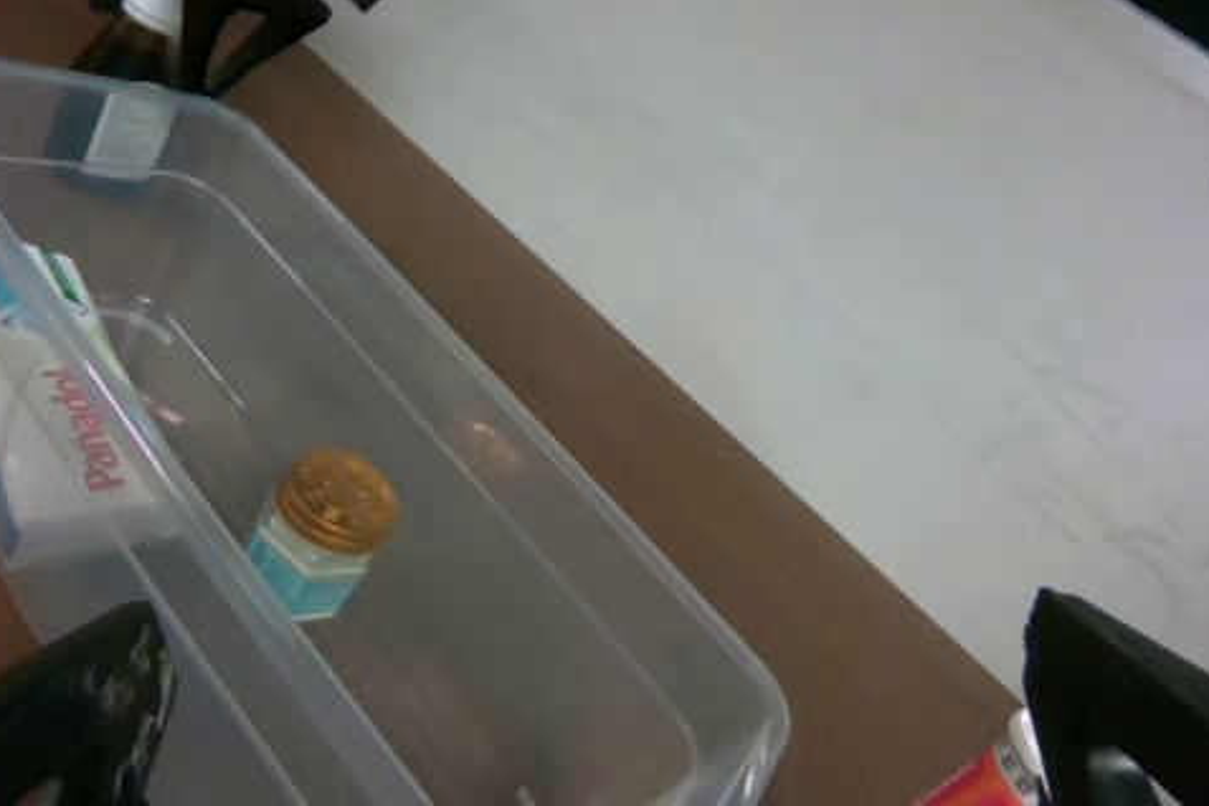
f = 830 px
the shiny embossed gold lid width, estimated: 4 cm
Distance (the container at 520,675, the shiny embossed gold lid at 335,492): 10 cm
